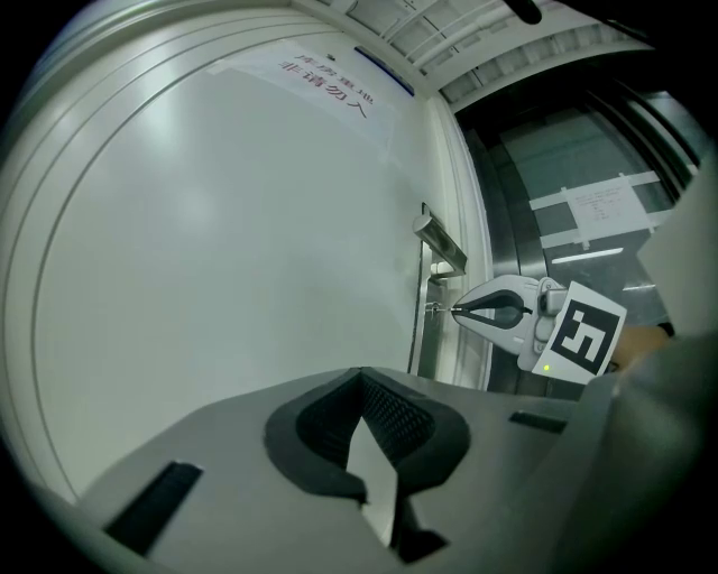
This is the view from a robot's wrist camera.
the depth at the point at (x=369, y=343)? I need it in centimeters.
I'd say 18.7 centimeters.
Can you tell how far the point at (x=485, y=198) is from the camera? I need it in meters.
Somewhere near 0.548 meters.
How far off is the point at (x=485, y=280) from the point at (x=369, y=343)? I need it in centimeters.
30.6 centimeters or so.
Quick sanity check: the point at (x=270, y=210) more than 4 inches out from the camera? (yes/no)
yes
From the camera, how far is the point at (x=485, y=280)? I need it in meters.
About 0.320 meters.
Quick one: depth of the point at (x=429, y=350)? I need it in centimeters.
The camera is 24.3 centimeters from the point at (x=429, y=350).
